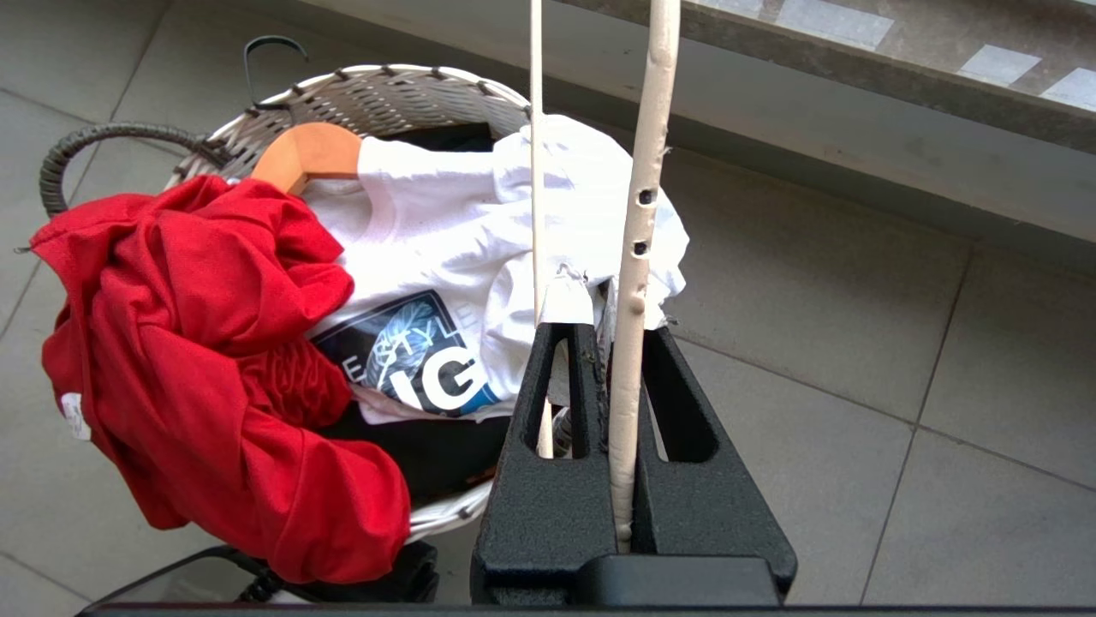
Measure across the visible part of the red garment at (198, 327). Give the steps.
Real span ~ 25.1 cm
Edges: (163, 194), (259, 557)
Apparent span = sqrt((259 - 163)**2 + (557 - 194)**2) = 375 px
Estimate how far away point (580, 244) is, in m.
0.343
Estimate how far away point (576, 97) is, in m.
0.685
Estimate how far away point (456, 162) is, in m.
0.382
